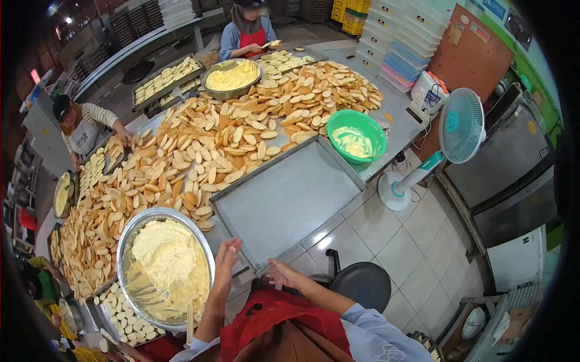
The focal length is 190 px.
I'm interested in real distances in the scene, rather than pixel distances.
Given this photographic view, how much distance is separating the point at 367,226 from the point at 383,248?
24.0 cm

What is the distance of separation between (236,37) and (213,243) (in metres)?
1.389

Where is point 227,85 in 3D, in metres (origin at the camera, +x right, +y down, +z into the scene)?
(-0.337, -0.535, 0.958)

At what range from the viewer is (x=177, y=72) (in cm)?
113.4

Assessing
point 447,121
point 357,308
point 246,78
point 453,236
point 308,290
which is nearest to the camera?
point 357,308

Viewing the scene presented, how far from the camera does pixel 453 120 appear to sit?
24.36 inches

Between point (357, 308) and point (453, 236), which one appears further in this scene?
point (453, 236)

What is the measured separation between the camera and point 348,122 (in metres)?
0.903

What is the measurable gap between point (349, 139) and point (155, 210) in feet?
3.223

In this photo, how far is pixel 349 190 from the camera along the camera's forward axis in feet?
2.753

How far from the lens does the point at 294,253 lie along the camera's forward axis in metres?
1.259

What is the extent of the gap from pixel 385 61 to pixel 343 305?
5.079 ft

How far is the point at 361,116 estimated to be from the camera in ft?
2.965

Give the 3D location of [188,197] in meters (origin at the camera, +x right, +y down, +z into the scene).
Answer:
(-0.421, 0.094, 0.732)

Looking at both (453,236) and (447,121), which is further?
(453,236)

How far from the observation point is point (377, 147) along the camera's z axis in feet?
2.869

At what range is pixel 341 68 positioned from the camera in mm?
1016

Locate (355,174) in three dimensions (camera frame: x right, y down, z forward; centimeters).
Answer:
(33.6, -0.8, 85.2)

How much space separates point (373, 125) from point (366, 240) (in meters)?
0.915

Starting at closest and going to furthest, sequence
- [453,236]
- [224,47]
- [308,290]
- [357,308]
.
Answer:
1. [357,308]
2. [308,290]
3. [224,47]
4. [453,236]

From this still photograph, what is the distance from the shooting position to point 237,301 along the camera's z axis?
1081mm

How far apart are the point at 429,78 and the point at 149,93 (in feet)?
7.148
